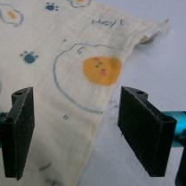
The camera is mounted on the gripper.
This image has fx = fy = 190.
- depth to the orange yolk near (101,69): 18 cm.
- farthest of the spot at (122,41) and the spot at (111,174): The spot at (122,41).
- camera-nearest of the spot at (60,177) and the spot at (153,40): The spot at (60,177).
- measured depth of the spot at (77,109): 15 cm.
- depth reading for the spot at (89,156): 13 cm.
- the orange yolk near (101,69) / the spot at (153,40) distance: 8 cm.
